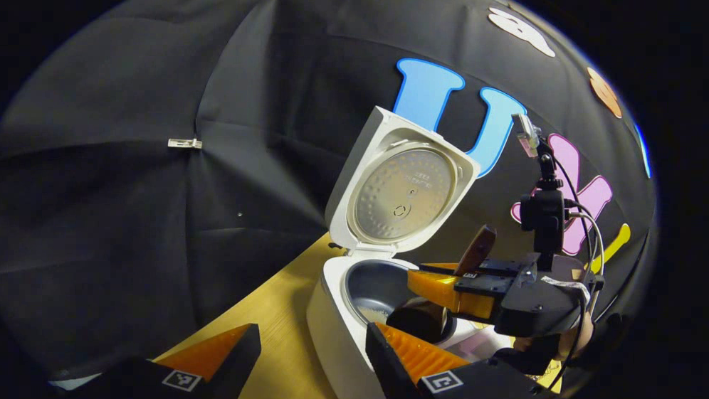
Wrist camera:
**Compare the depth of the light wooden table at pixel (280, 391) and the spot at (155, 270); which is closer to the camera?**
Closer: the light wooden table at pixel (280, 391)

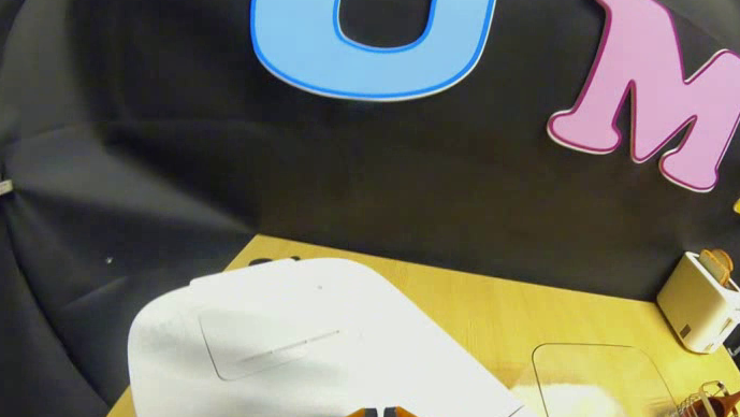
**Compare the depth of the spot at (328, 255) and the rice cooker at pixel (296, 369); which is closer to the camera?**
Closer: the rice cooker at pixel (296, 369)

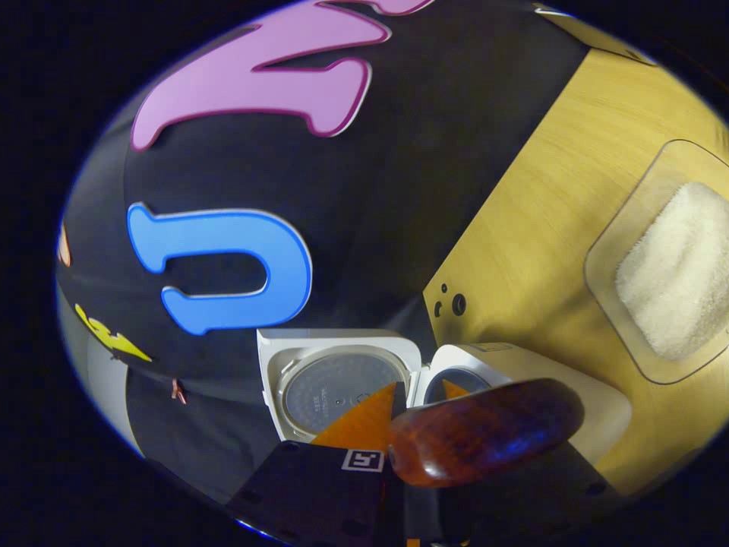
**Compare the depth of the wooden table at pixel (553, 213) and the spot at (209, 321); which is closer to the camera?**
Closer: the wooden table at pixel (553, 213)

